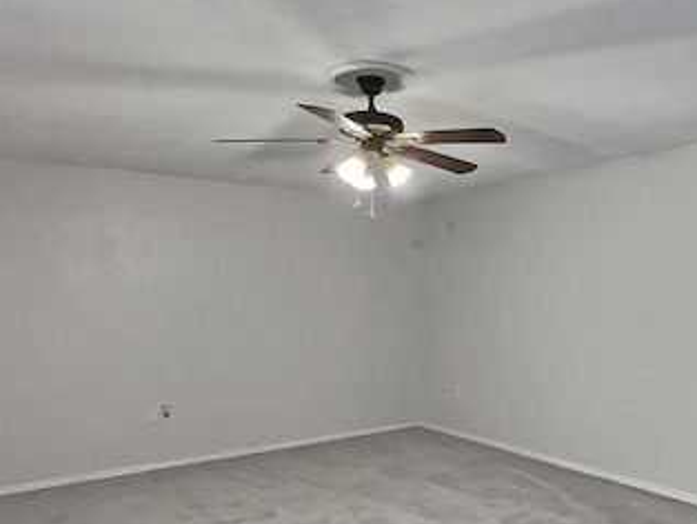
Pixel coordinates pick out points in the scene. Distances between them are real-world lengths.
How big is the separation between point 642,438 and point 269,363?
2.97 meters

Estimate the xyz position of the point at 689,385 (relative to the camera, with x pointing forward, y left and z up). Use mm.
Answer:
(3958, -2110, -760)

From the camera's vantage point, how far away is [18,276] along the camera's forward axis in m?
4.71

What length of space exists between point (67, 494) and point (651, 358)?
3.92m

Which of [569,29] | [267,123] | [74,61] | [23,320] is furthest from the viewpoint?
[23,320]

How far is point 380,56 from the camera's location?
8.98ft

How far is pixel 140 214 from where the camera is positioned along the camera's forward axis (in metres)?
5.17

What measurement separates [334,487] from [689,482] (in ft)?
7.49

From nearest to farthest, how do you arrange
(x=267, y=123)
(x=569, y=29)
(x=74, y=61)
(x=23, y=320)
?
(x=569, y=29) < (x=74, y=61) < (x=267, y=123) < (x=23, y=320)

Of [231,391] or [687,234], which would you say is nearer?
[687,234]

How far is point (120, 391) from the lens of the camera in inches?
197

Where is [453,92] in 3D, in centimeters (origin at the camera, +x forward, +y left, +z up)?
(314, -49, 75)

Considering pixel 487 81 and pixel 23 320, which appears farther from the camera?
pixel 23 320

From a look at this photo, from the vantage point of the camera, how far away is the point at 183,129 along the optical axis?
3.91m

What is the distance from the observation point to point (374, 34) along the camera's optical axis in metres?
2.52

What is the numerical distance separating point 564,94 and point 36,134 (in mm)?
2862

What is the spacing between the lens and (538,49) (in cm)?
262

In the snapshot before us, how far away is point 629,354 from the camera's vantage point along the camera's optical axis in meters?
4.35

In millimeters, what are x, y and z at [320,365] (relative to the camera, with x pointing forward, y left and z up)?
(5900, 227, -919)

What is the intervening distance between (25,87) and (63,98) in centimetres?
18

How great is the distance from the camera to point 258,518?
153 inches

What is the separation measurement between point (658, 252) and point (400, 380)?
111 inches

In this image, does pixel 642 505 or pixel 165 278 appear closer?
pixel 642 505
